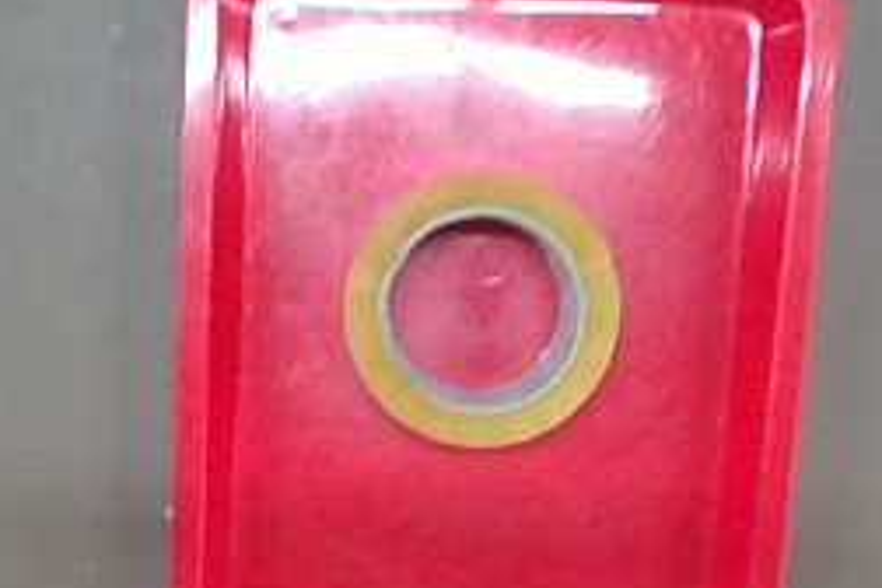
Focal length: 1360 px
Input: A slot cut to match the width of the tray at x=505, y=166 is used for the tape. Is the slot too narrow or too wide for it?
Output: too wide
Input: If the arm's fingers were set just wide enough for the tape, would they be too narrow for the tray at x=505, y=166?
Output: yes
